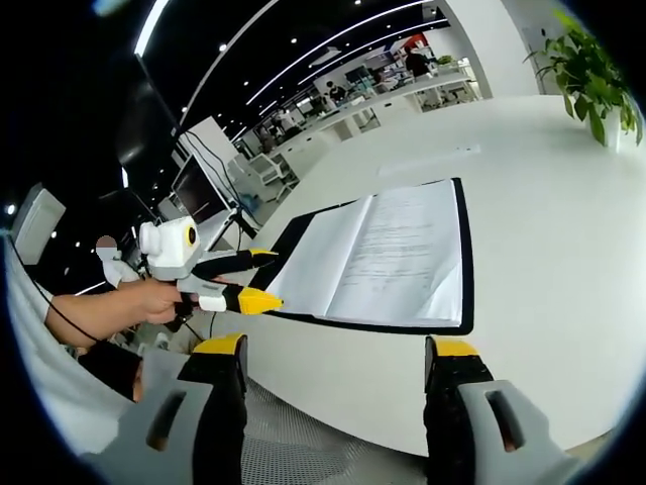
I want to know how far the folder at column 384, row 254 is from the camera.
12.8 inches
I want to know how far the surface at column 366, row 409 is from the camera.
7.1 inches
I want to know how far the surface at column 285, row 349 is from the camera.
12.0 inches
I want to know how far the surface at column 294, row 238 is from the camera.
21.9 inches
